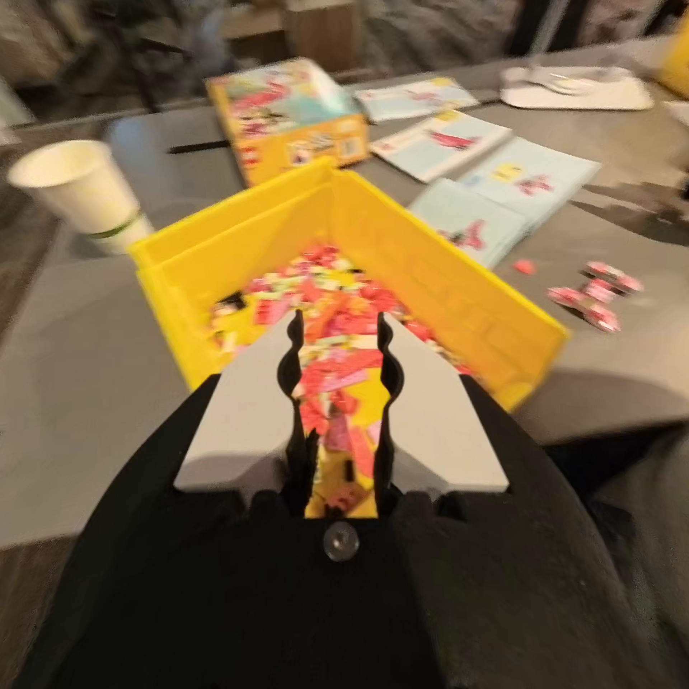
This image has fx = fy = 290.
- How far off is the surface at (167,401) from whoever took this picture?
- ~289 mm
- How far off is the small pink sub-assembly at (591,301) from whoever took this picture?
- ~290 mm
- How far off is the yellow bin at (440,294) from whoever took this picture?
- ~259 mm
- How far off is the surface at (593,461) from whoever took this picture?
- ~287 mm
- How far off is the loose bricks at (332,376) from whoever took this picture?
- ~281 mm
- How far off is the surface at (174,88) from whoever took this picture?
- ~2463 mm
